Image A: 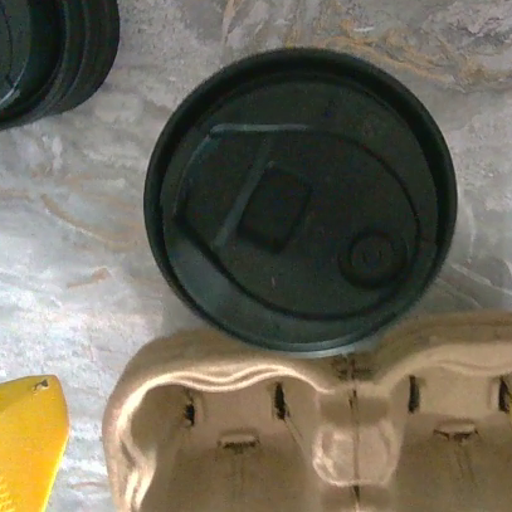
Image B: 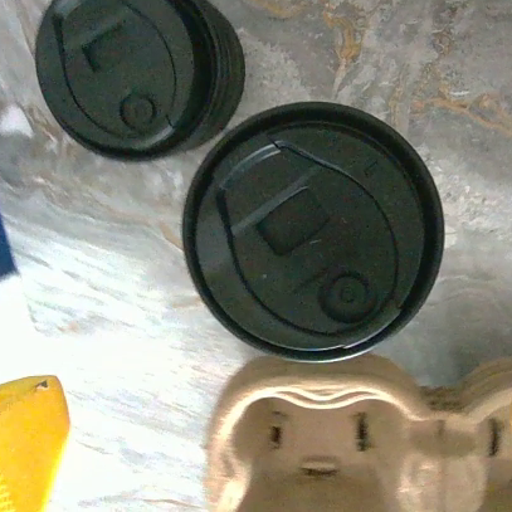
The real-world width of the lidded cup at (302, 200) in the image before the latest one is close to 8.2 cm.
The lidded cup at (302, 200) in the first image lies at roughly 12.6 cm from the camera.
